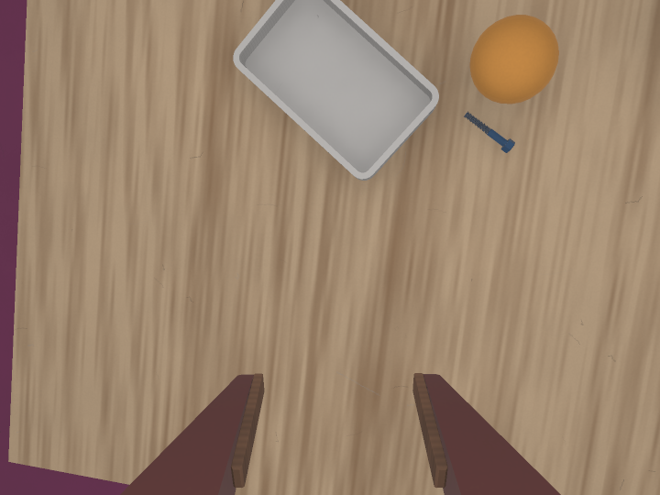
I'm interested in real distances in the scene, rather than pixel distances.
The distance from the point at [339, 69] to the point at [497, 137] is 2.7 in.
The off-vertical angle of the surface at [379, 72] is 90 degrees.
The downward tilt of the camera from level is 81 degrees.
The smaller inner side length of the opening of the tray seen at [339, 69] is 1.6 in.
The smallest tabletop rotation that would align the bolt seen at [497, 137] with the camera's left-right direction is 38 degrees.
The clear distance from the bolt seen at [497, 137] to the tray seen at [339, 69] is 0.5 in.
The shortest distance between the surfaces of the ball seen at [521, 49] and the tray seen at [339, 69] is 0.5 in.
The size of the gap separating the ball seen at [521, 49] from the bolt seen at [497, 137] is 0.3 in.
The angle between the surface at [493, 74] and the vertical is 40 degrees.
